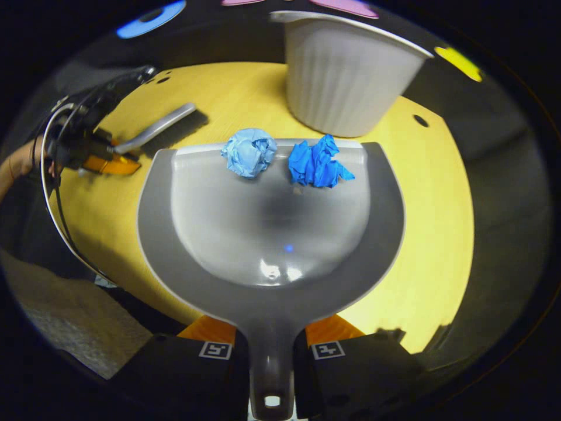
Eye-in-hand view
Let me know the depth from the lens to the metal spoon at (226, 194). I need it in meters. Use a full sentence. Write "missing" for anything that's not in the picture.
missing

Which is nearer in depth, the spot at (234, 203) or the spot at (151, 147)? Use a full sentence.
The nearer to the camera, of the spot at (234, 203) and the spot at (151, 147), is the spot at (234, 203).

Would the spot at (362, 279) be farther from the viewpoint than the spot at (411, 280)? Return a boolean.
False

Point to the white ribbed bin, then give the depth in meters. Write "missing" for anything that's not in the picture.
(346, 81), 0.10 metres

